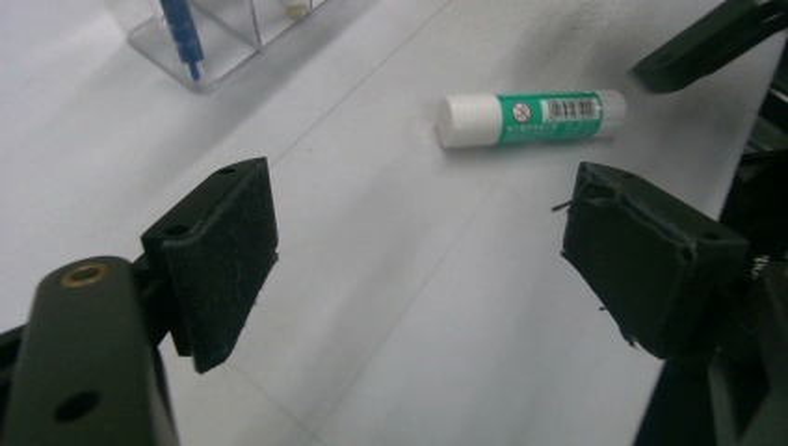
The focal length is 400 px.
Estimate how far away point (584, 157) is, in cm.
22.3
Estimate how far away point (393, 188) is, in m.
0.20
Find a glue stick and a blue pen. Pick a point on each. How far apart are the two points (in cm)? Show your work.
Glue stick: at (482, 119), depth ≈ 19.7 cm
Blue pen: at (186, 51), depth ≈ 19.1 cm
Gap across the image ≈ 14.5 cm
Depth gap = 19.7 - 19.1 = 0.6 cm
Total distance = √(gap across the image² + depth gap²) = √(14.5² + 0.6²) = 14.5 cm
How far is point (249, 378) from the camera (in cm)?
15.7
